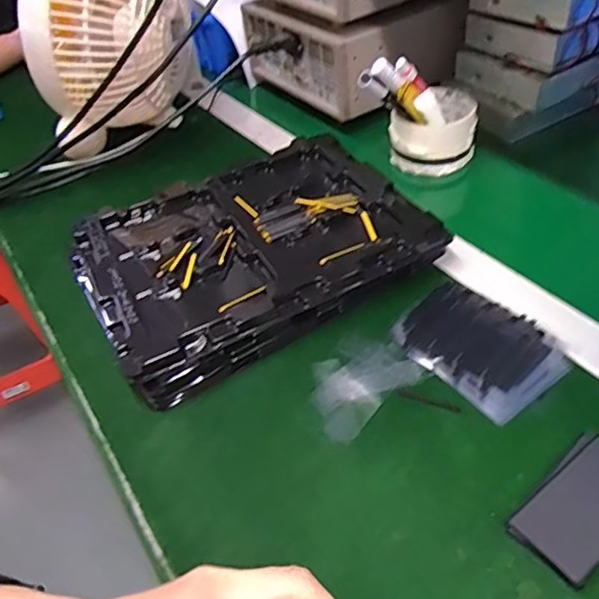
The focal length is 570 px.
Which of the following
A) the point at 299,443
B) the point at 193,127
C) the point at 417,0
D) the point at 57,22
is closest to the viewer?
the point at 299,443

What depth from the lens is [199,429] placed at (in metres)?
0.38

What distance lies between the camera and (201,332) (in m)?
0.41

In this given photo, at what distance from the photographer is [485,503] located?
0.33 meters

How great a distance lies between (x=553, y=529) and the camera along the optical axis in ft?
1.01

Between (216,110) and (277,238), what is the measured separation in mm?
323

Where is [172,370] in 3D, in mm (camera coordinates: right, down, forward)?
(-88, 50, 395)

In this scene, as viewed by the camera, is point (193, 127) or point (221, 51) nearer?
point (193, 127)

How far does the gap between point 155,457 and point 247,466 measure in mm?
63

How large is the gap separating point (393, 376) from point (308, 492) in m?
0.10

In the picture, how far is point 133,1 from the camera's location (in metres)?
0.55

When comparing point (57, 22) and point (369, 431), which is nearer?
point (369, 431)

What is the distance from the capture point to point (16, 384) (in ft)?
3.99

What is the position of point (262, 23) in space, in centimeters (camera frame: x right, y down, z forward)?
(-4.6, -34.0, 70.1)

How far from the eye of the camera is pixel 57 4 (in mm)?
536

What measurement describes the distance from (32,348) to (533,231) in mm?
1082

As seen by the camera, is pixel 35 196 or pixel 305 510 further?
pixel 35 196

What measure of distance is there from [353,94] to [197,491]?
45.4cm

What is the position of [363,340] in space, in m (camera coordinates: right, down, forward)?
(0.048, 0.030, 0.424)

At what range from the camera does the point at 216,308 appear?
1.406ft

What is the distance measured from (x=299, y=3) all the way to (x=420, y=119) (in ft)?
0.69

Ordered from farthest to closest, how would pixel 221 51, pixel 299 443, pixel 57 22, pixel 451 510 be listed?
pixel 221 51 > pixel 57 22 > pixel 299 443 > pixel 451 510

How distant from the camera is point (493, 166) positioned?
640mm
